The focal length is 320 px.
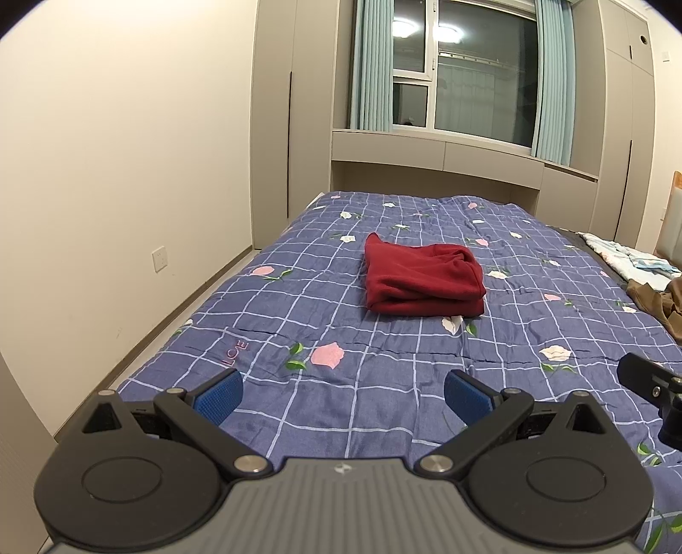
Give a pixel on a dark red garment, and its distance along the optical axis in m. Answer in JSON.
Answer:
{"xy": [421, 279], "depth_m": 0.469}

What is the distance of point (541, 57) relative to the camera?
1.53 m

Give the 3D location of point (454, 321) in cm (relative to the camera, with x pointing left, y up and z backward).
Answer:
(-16.8, -4.0, -46.0)

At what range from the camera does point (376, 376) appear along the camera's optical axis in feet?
1.16

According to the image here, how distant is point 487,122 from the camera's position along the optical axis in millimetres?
2161

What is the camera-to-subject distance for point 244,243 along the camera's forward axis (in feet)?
6.63

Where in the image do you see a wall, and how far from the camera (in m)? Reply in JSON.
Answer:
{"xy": [107, 191], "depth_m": 0.845}

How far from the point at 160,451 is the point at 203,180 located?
1.67 metres

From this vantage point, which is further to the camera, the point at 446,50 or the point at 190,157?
the point at 446,50

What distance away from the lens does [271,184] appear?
76.42 inches

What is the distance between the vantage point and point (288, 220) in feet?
6.69

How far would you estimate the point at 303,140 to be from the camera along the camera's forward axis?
1.78 metres

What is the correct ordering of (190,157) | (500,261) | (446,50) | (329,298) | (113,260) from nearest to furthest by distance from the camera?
(329,298) < (500,261) < (113,260) < (190,157) < (446,50)

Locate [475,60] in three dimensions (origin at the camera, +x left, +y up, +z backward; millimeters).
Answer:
(-1109, 1974, -1938)

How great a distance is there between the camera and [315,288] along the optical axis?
0.54 meters

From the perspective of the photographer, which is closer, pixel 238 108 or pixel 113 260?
pixel 113 260

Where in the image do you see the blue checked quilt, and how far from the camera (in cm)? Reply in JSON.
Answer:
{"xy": [341, 340], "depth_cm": 41.7}

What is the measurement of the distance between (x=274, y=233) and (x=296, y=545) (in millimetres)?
2162

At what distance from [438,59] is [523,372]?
104.46 inches

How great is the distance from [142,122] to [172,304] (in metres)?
0.83
